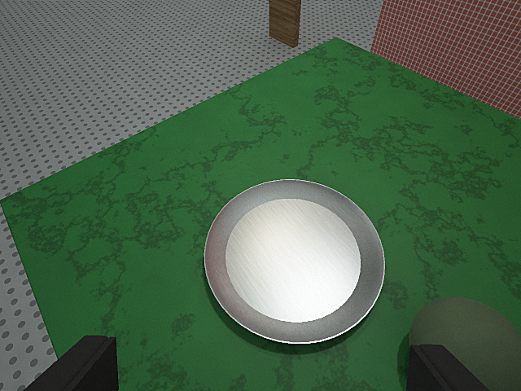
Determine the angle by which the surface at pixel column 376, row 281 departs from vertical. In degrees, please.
54 deg

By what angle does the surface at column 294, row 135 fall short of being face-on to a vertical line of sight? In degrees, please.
0 deg

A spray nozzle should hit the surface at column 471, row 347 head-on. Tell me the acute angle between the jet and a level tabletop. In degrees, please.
67 deg

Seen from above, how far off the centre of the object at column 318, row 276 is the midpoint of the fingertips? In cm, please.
12.6 cm

